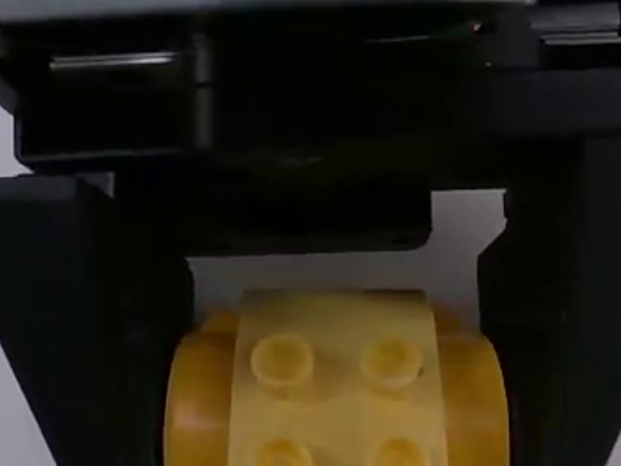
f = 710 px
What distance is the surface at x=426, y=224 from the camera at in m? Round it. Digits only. 0.14
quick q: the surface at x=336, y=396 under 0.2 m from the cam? Yes
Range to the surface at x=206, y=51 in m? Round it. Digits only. 0.09
